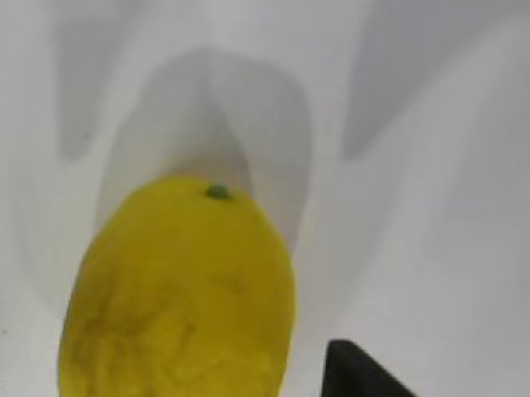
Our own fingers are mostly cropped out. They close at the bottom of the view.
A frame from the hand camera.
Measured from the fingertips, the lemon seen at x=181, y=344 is 1.1 centimeters away.
